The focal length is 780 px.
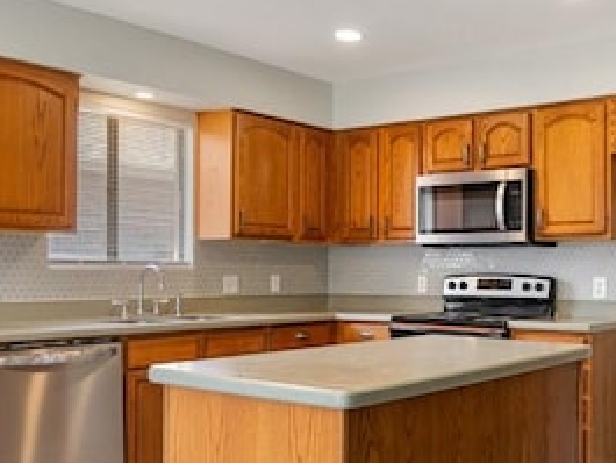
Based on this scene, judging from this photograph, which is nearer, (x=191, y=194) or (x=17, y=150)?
(x=17, y=150)

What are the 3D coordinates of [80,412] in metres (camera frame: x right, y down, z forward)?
(-0.98, 0.81, 3.62)

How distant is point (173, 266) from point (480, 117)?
6.67ft

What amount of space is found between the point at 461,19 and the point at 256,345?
6.78ft

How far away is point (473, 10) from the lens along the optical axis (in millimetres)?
3782

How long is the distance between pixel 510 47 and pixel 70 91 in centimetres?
234

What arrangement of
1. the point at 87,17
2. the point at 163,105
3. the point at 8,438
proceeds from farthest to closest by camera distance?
the point at 163,105 > the point at 87,17 > the point at 8,438

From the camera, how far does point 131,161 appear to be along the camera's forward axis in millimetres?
4741

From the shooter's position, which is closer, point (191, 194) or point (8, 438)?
point (8, 438)

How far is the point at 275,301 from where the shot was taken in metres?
5.36

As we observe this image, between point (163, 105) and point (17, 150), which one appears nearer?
point (17, 150)

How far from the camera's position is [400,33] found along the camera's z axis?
423cm

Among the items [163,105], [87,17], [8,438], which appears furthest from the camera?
[163,105]

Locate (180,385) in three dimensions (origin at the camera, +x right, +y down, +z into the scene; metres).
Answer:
(-0.30, 0.38, 1.95)

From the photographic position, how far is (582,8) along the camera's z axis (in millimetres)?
3646

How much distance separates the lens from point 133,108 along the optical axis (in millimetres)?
4736

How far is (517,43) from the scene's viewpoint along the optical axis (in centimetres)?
430

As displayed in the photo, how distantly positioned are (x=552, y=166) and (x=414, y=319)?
1.18 metres

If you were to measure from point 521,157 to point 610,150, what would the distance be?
54cm

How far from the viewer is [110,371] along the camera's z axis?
374 centimetres

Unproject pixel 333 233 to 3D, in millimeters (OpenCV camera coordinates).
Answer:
(196, 21, 5379)

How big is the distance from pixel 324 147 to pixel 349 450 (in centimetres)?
391

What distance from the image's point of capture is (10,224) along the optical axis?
377 cm
